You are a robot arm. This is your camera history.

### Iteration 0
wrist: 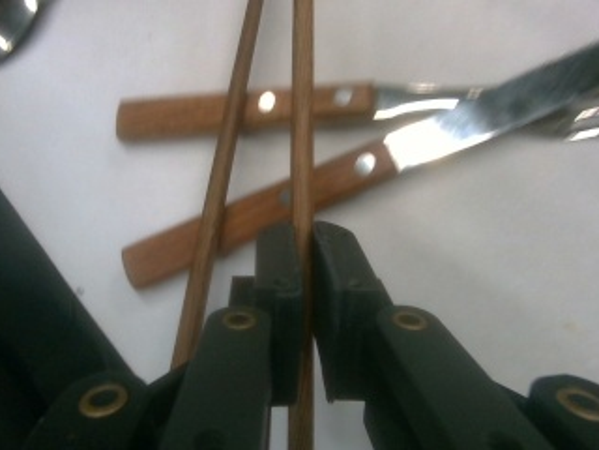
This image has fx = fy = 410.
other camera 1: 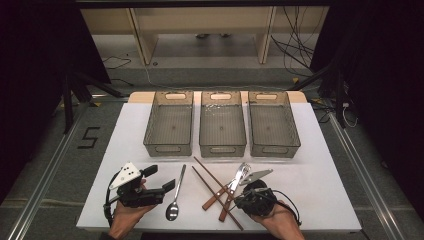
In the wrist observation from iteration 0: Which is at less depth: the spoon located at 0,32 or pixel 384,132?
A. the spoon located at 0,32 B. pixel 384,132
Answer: B

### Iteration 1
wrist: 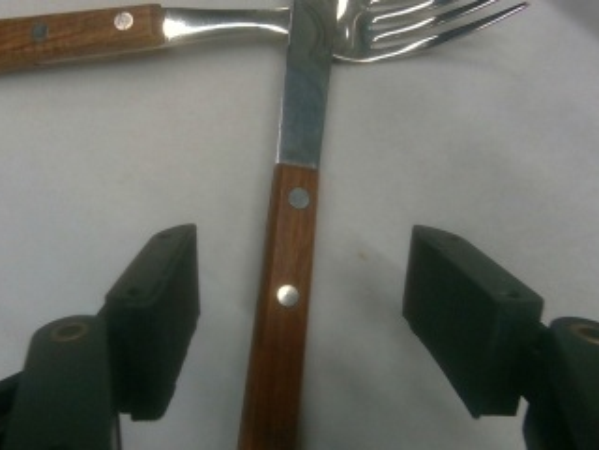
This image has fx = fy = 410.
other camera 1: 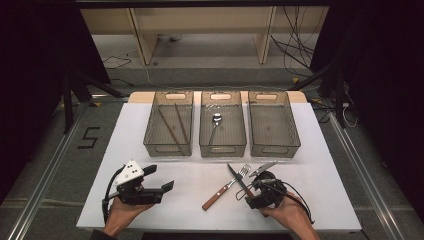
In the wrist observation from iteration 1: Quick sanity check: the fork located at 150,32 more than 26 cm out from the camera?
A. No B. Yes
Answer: A
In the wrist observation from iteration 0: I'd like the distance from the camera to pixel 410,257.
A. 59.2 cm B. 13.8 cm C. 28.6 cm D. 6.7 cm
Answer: B
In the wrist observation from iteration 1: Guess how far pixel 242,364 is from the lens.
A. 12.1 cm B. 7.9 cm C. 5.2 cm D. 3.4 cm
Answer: A
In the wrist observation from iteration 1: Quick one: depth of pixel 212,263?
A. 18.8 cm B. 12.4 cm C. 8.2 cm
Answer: B
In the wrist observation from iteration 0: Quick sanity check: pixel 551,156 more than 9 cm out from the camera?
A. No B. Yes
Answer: B
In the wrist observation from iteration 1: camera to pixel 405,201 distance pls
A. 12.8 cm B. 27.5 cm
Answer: A
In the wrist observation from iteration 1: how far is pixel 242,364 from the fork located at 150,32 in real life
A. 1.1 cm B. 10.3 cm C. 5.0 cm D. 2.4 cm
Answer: B
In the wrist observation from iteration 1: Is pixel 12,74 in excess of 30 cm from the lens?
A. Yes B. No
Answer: B
